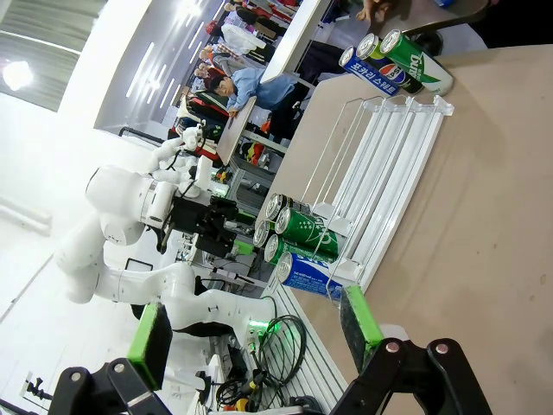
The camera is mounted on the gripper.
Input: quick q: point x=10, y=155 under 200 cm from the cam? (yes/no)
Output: no
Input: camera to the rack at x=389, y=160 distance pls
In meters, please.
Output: 0.545 m
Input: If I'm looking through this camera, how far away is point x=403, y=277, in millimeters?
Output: 430 mm
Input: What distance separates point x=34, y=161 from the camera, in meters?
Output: 3.408 m
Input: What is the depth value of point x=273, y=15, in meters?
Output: 5.000 m
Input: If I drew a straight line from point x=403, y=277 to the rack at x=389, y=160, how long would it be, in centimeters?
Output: 22.5 cm
